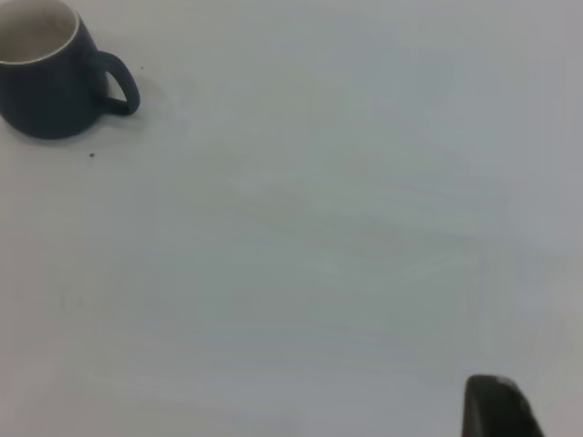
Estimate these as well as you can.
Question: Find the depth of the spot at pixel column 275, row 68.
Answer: ~62.6 cm.

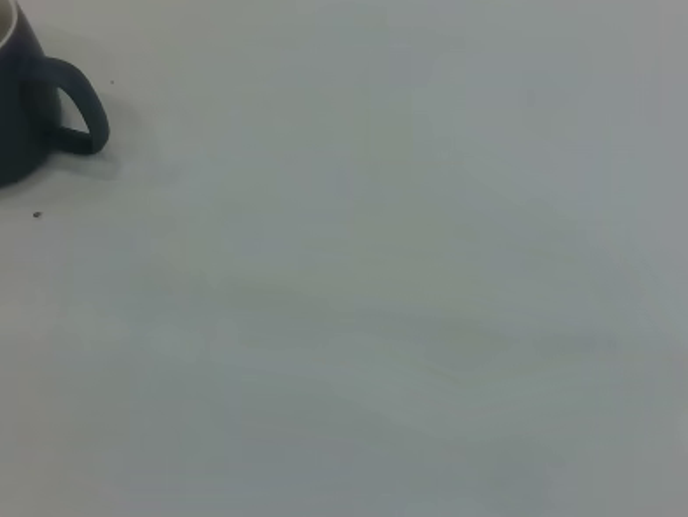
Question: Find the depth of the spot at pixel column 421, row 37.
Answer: ~65.1 cm.

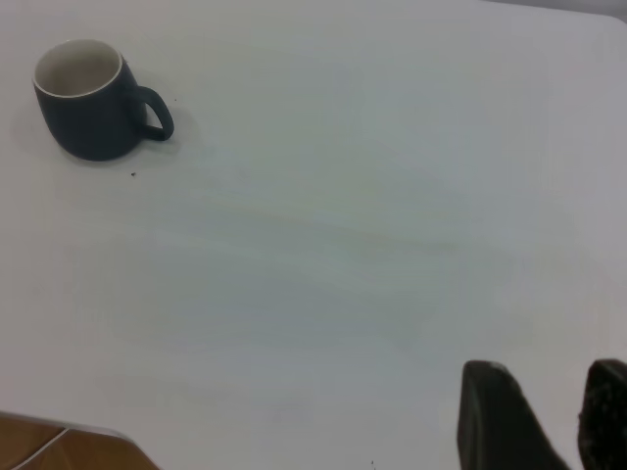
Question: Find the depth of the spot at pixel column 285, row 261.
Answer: ~52.4 cm.

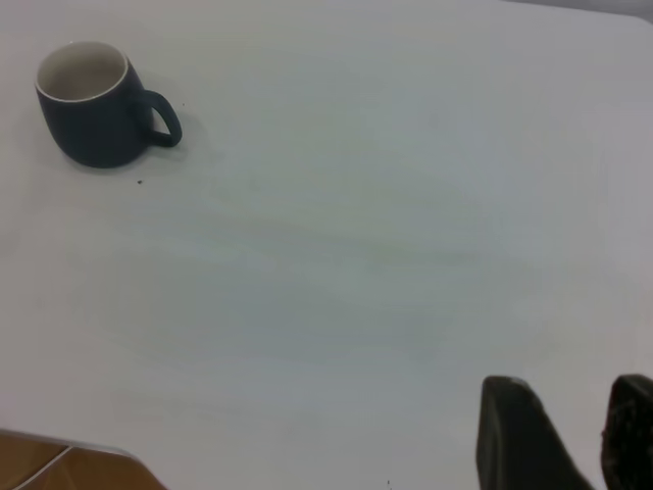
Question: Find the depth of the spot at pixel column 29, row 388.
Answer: ~47.4 cm.

